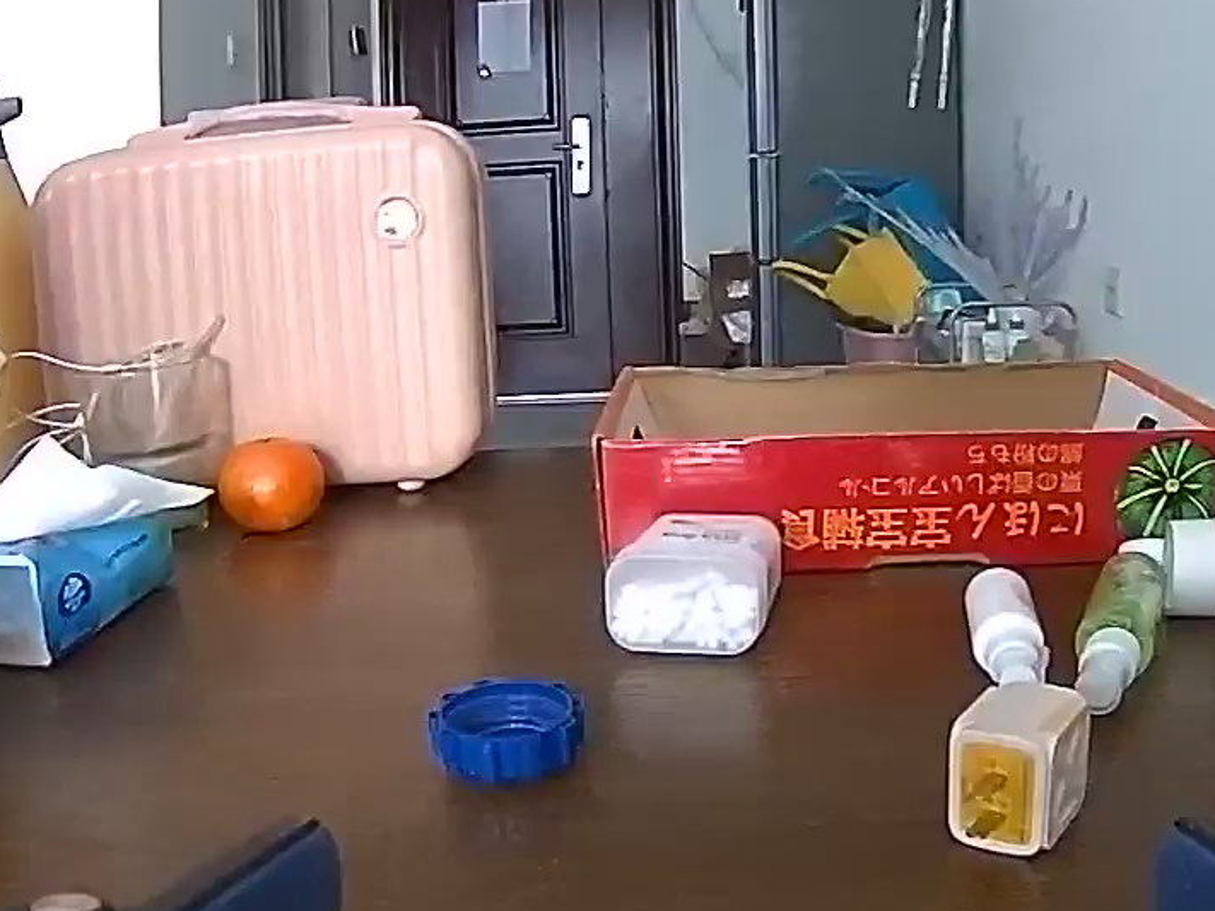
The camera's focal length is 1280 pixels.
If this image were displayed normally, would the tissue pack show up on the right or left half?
Left.
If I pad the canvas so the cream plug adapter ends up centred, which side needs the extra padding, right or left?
Right.
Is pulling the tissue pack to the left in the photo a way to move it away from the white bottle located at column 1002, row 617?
Yes.
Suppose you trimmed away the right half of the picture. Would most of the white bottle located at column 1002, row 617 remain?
No.
